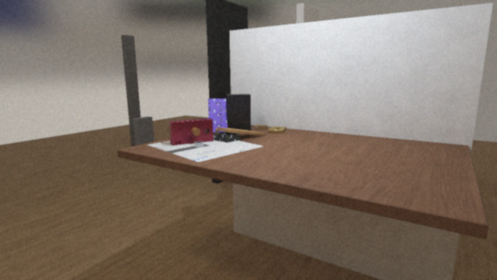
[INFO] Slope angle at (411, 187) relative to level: 0 degrees
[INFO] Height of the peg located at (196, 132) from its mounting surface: 1.1 inches
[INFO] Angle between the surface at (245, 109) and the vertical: 0 degrees
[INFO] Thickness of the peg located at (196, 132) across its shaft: 1.1 inches
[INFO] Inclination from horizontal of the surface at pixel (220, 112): 68 degrees
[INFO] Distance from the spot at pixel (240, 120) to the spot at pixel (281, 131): 7.9 inches
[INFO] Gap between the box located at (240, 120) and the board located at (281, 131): 3.3 inches
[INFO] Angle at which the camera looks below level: 12 degrees
